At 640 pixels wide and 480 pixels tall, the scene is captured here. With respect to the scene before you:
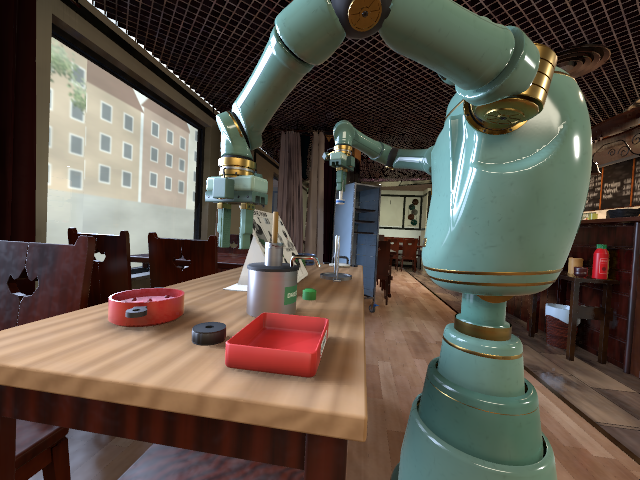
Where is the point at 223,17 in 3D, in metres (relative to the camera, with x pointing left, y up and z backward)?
(0.703, 1.621, -2.045)

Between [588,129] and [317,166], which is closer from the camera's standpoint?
[588,129]

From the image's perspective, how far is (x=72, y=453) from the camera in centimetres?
119.7

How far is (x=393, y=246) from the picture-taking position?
26.169ft

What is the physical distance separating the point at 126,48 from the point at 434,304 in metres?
4.57

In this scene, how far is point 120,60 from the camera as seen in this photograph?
220.0 cm

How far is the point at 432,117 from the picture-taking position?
11.606 ft

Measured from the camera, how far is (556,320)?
2708 mm

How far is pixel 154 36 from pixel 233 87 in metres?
0.84

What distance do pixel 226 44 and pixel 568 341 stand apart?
3.85 m

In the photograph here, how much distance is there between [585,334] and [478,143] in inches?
128.32

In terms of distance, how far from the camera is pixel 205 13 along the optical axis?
2033mm

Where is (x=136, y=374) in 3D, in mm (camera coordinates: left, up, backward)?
(236, -173, -362)

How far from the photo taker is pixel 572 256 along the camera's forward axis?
2.89 meters

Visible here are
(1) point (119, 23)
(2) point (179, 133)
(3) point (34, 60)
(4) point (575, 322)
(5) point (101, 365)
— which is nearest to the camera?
(5) point (101, 365)

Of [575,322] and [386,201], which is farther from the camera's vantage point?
[386,201]

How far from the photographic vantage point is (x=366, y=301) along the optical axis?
420.2cm

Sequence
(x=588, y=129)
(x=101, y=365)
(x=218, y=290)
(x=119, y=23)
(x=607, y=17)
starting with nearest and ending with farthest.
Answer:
(x=101, y=365) → (x=588, y=129) → (x=218, y=290) → (x=607, y=17) → (x=119, y=23)

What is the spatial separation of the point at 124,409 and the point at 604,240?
11.633 ft

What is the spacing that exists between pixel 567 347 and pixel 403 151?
259.1cm

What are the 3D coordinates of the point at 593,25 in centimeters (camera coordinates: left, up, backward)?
(-188.0, 147.4, -192.9)

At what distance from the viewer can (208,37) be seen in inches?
87.95
